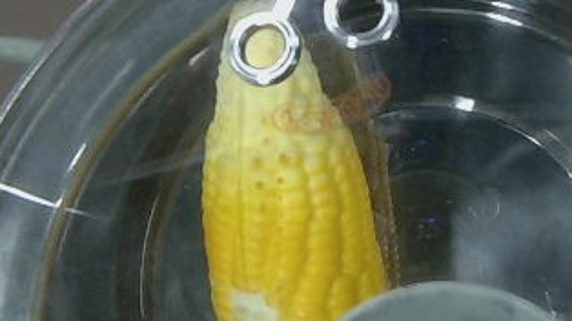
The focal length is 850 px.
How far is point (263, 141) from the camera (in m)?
0.20
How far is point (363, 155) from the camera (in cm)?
21.2
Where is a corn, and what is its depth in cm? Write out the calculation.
Pixel: (288, 225)
Edge pixels: (207, 242), (373, 223)
Size in pixels = sqrt((373 - 207)^2 + (242 - 223)^2) = 167 px
Actual size ≈ 4.2 cm
Distance = focal length * actual size / size in pixels = 850 * 4.2 / 167 = 21.4 cm
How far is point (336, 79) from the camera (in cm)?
20.8
